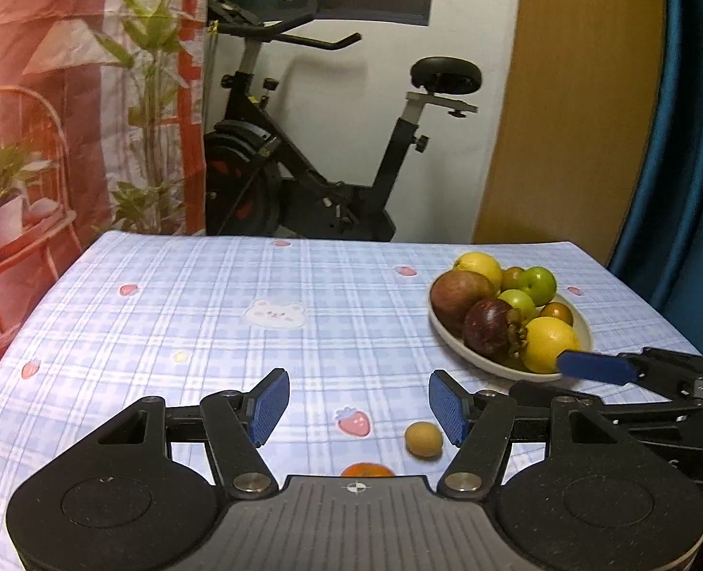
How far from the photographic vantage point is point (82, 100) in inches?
21.92

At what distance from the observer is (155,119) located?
2.614ft

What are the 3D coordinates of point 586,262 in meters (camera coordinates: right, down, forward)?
(0.427, -0.045, 0.552)

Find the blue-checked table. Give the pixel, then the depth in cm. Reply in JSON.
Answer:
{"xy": [220, 303], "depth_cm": 35.8}

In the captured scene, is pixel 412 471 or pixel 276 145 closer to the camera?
pixel 412 471

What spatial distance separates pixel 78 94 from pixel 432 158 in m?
1.117

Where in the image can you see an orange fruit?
(366, 470)

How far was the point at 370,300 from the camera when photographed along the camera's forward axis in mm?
391

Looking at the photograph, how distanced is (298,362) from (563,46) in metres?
0.667

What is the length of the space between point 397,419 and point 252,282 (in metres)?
0.229

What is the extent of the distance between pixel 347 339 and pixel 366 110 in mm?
1083

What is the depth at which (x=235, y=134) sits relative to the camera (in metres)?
1.057

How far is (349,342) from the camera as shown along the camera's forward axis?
0.328 metres

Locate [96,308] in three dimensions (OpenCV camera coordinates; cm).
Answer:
(-28.1, 2.4, 32.2)

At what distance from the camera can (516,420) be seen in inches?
3.31

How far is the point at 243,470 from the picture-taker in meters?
0.061

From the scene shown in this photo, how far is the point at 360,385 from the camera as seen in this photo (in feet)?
0.935

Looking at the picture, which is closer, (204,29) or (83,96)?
(83,96)

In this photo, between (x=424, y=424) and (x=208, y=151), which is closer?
(x=424, y=424)
